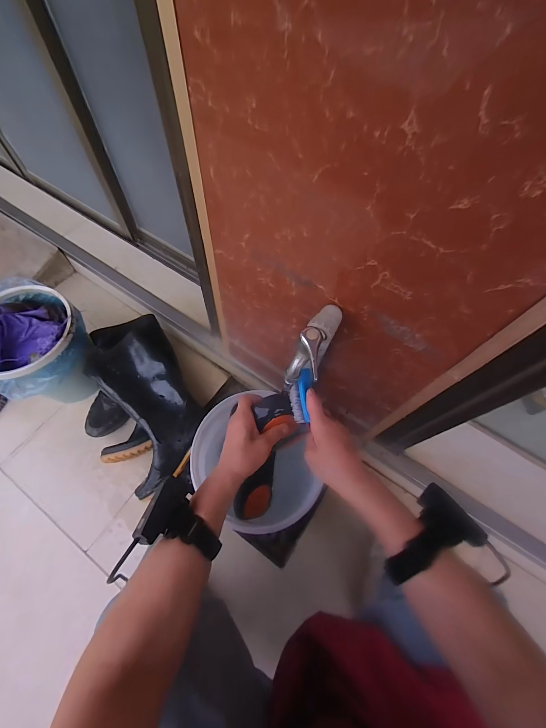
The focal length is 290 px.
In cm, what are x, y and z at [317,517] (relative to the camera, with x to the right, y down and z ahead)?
(11.4, 39.3, 74.6)

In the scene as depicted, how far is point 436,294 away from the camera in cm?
32.6

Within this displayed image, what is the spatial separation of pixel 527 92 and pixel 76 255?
4.081 ft

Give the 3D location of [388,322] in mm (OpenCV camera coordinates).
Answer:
(156, -57, 395)

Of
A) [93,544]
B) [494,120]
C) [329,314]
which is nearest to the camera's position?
[494,120]

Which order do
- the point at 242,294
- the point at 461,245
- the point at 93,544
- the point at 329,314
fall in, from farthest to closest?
the point at 93,544 > the point at 242,294 > the point at 329,314 > the point at 461,245

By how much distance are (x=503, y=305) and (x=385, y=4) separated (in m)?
0.255

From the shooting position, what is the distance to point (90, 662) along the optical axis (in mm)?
247

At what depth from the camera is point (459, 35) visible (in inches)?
7.10

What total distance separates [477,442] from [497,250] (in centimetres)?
69.6

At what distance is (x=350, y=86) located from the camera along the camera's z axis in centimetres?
23.1

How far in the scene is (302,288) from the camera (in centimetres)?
45.1

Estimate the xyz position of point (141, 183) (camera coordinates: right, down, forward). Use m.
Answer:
(-0.391, -0.538, 0.867)

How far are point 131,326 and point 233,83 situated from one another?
72.3 centimetres

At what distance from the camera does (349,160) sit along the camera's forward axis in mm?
275

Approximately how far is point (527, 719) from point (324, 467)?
0.811ft

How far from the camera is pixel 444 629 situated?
278mm

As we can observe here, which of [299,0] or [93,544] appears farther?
[93,544]

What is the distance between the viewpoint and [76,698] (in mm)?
230

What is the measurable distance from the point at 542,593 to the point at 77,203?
1.818 meters

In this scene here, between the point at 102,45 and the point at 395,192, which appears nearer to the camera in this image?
the point at 395,192

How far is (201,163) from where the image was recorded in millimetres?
379
